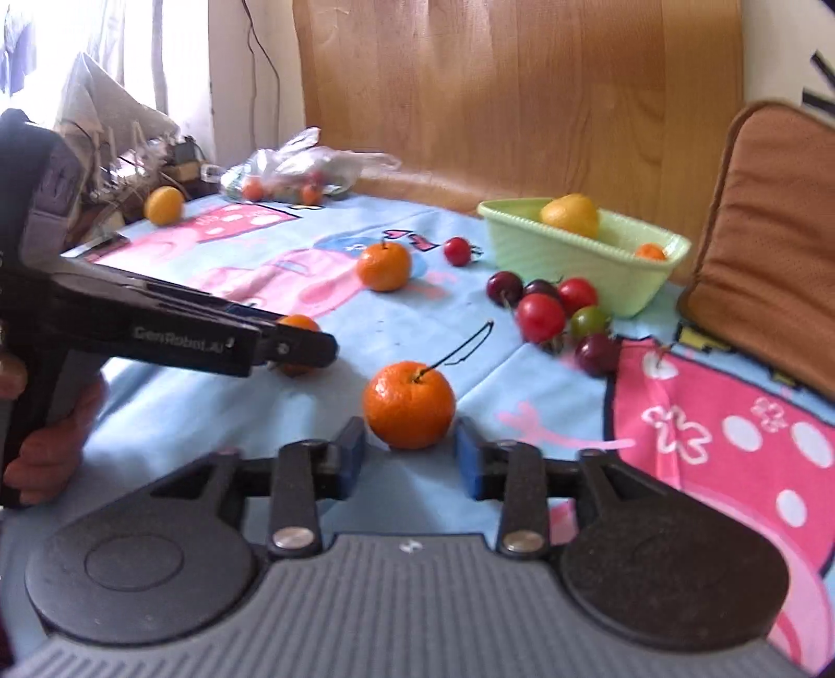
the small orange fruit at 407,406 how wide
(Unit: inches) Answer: around 1.4 in
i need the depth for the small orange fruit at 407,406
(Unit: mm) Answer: around 141 mm
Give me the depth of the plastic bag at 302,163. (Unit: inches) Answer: around 21.0 in
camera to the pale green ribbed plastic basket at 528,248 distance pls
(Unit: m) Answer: around 0.288 m
